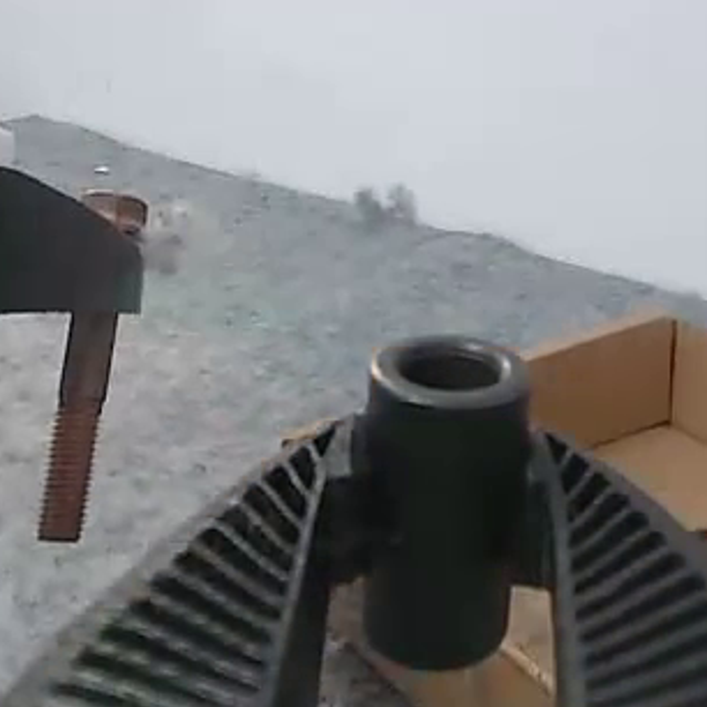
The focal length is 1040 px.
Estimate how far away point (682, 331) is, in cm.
34.0
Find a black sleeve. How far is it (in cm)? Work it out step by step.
Pixel: (442, 490)
Endpoints: (442, 336), (442, 668)
Apparent size = 668 - 336 = 332 px
Real size ≈ 3.8 cm
Depth = focal length × real size / apparent size = 1040 × 3.8 / 332 = 11.9 cm
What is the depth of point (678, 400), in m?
0.34
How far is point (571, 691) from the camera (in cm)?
8.3
